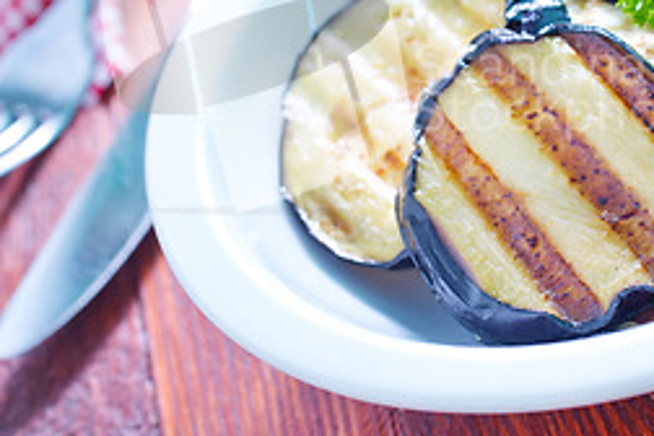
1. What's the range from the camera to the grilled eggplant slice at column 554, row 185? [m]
0.376 metres
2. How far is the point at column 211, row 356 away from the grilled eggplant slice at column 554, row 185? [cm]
11.9 centimetres
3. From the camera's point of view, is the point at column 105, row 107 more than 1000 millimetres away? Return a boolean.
false
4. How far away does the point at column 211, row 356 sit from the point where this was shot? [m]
0.450 metres
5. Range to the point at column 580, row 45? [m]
0.382 metres
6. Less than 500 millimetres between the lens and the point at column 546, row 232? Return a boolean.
true
